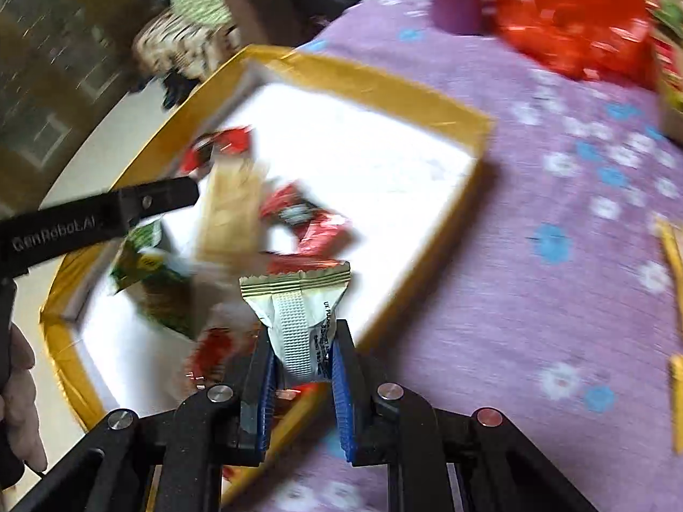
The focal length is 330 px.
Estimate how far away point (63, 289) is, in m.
0.236
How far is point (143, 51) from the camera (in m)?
1.844
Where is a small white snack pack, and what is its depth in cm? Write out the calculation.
Pixel: (298, 309)
Opposite edges: (294, 272), (313, 380)
Apparent size = sqrt((313 - 294)^2 + (380 - 272)^2) = 110 px
Real size ≈ 3.5 cm
Distance = focal length * real size / apparent size = 330 * 3.5 / 110 = 10.5 cm
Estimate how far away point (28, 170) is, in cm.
202.2
